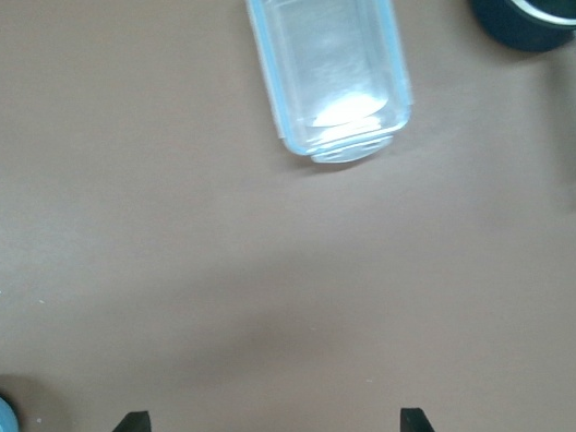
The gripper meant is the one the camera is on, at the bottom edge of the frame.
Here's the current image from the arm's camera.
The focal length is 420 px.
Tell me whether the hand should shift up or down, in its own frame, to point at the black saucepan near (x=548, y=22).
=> Go up.
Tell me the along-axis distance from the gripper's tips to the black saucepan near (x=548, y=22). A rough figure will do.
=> 26 cm along the approach axis.
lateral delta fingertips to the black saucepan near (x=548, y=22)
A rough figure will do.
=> Close to 24 cm to the right.
